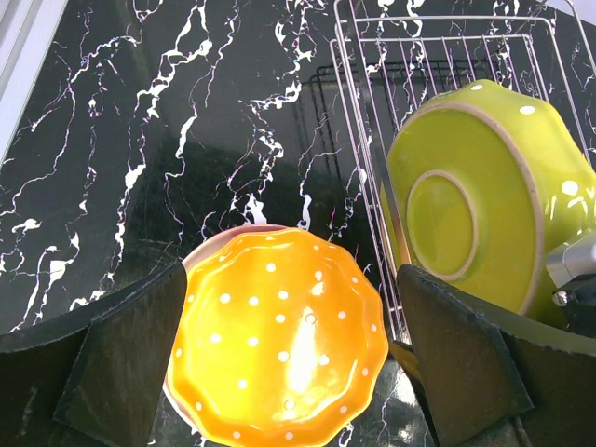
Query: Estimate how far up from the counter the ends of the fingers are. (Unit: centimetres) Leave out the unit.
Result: 22.4
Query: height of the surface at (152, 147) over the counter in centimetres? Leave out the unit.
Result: 0.0
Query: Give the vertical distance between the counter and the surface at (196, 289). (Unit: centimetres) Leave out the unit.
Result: 3.7
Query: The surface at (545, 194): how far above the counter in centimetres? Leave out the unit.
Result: 22.7
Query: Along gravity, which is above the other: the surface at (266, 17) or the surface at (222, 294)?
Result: surface at (222, 294)
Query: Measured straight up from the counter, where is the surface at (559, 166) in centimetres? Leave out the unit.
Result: 23.0
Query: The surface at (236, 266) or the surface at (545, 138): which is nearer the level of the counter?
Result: surface at (236, 266)
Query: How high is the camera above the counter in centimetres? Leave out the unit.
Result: 37.1
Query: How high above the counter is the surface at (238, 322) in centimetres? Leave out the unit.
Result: 3.3
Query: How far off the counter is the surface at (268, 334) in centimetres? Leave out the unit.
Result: 3.5
